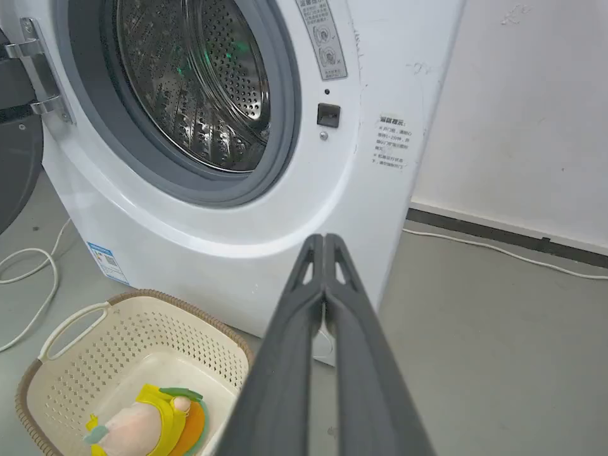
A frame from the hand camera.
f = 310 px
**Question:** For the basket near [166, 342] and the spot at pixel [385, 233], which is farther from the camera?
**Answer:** The basket near [166, 342] is the more distant one.

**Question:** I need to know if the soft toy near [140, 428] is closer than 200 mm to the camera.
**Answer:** no

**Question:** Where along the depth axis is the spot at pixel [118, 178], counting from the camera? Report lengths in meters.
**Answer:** About 0.512 m.

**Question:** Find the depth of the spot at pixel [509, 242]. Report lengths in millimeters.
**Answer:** Roughly 846 mm from the viewpoint.

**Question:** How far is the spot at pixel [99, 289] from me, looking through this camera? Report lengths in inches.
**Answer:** Roughly 29.3 in from the viewpoint.

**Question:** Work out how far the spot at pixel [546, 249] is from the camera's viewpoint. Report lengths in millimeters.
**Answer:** Roughly 809 mm.

